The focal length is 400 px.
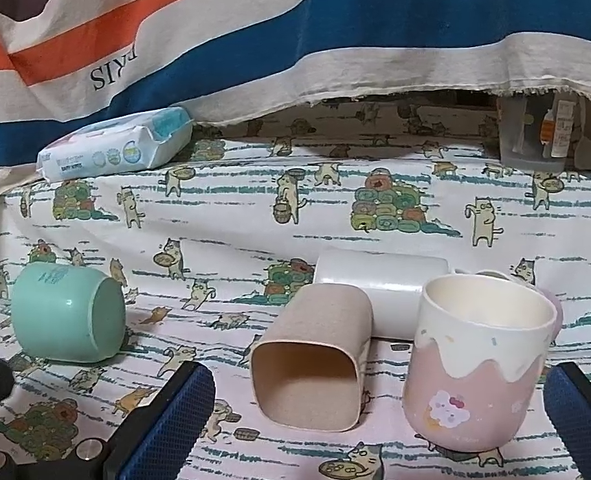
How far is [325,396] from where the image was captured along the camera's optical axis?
0.27 m

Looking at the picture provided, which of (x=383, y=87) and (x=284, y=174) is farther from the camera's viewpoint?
(x=284, y=174)

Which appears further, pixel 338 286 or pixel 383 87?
pixel 383 87

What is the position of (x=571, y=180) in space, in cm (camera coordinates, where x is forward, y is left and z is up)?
(34.1, -28.5, 6.6)

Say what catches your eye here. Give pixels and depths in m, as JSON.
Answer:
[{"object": "white cup", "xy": [380, 286], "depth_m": 0.319}, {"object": "mint cup", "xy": [66, 312], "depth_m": 0.291}, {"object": "beige square cup", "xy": [312, 363], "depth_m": 0.289}]

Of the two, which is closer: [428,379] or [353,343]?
[428,379]

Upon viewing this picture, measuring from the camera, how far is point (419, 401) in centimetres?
21.3

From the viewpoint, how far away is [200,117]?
503 mm

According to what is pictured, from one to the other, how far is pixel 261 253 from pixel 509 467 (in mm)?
317

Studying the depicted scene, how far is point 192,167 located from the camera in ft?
1.41

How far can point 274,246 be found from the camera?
16.51 inches

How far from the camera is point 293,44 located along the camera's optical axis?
38.3 centimetres

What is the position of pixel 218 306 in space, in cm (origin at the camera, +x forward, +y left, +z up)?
(44.1, 8.8, -7.3)

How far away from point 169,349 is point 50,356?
0.399 feet

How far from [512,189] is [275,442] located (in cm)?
32.2

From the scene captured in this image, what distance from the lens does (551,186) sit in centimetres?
34.8

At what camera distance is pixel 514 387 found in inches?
7.02

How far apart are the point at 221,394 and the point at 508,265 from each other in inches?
12.08
